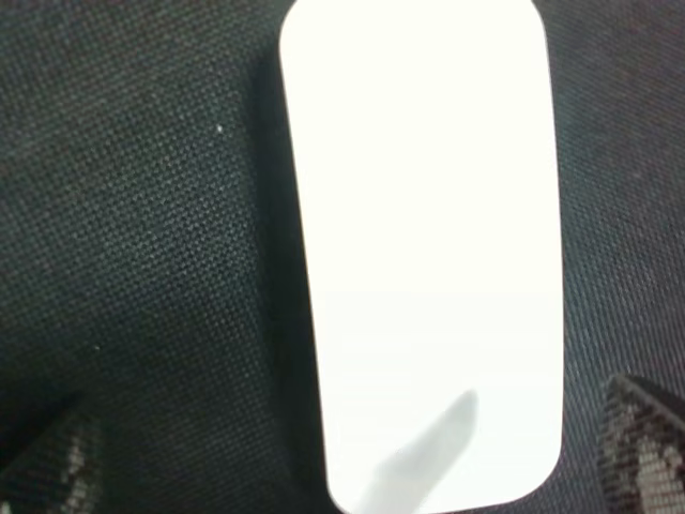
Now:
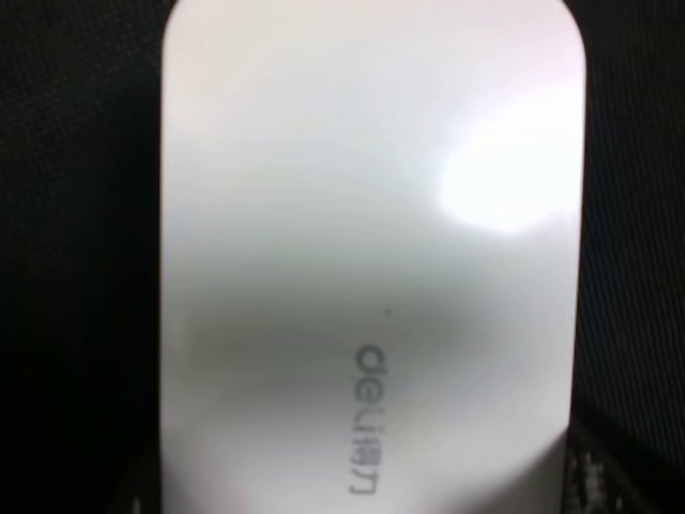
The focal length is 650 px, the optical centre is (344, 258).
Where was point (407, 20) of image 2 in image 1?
out of view
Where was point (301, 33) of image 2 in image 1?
out of view
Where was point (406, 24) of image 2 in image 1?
out of view
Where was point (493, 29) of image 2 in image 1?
out of view
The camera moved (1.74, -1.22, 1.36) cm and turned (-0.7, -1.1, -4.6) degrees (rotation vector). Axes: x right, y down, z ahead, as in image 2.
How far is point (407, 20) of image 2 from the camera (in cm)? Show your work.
Match in image 1: out of view, so can't triangulate
Estimated depth ≈ 8.7 cm
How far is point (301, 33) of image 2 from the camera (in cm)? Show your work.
Match in image 1: out of view, so can't triangulate
Estimated depth ≈ 8.7 cm
